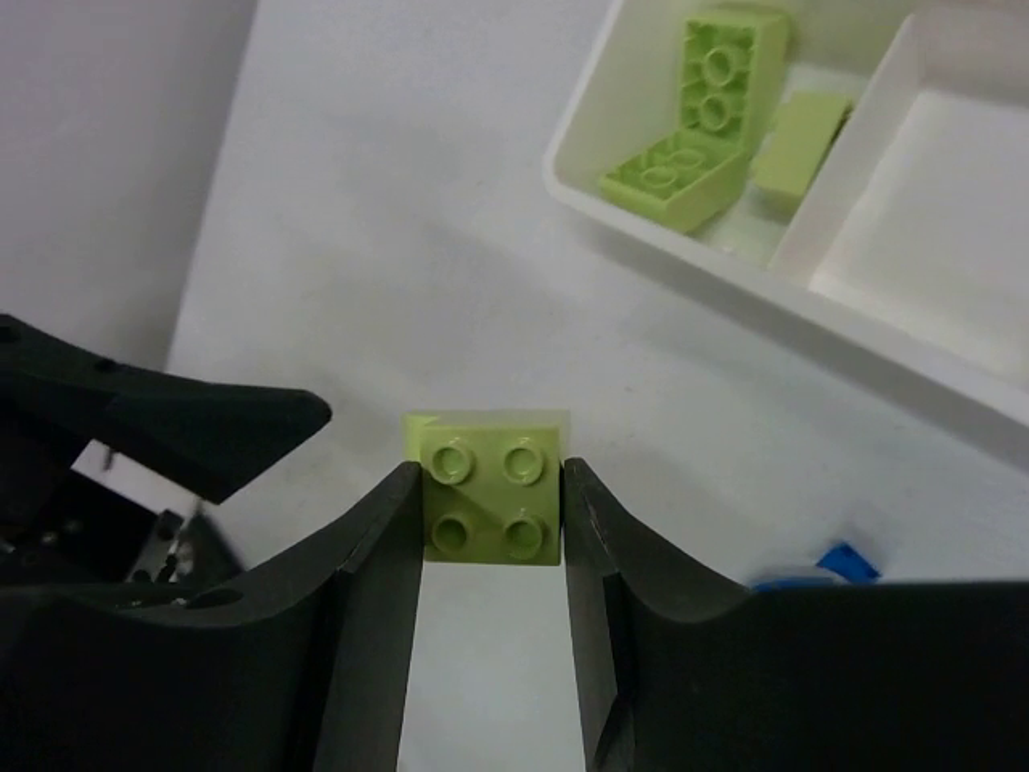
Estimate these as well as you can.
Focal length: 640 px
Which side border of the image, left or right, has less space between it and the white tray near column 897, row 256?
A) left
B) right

B

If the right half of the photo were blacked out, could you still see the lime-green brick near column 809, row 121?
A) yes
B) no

B

